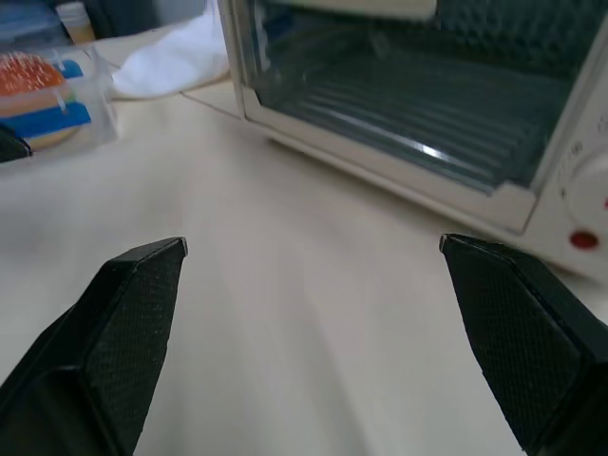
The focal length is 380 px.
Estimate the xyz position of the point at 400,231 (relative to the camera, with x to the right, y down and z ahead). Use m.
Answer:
(0.071, 0.004, 0.261)

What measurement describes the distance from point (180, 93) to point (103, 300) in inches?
18.33

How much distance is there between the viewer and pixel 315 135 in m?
0.293

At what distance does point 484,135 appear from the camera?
11.03 inches

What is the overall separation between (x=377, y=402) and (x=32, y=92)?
0.379 meters

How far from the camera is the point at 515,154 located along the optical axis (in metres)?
0.257

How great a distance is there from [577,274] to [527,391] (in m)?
0.198

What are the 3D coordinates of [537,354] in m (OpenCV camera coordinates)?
(0.041, 0.022, 0.064)

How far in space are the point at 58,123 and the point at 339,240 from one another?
290 mm

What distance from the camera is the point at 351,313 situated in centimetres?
21.4

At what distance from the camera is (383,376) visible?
0.184m

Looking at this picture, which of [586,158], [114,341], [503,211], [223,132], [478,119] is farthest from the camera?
[223,132]

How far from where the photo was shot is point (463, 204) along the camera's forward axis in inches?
9.18

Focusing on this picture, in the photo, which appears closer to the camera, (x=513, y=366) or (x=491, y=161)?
(x=513, y=366)

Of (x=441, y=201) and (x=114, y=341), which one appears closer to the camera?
(x=114, y=341)

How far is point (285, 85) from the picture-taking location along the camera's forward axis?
0.348 meters

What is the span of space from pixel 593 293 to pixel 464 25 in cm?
27.4

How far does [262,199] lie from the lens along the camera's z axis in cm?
30.0

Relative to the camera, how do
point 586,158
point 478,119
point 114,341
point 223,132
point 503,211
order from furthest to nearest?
point 223,132, point 478,119, point 503,211, point 586,158, point 114,341

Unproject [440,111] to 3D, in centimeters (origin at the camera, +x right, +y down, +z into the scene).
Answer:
(11.8, -9.5, 31.1)

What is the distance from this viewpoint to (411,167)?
24.8 cm

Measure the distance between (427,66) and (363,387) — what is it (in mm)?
328

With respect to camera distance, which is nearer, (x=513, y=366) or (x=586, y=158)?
(x=513, y=366)
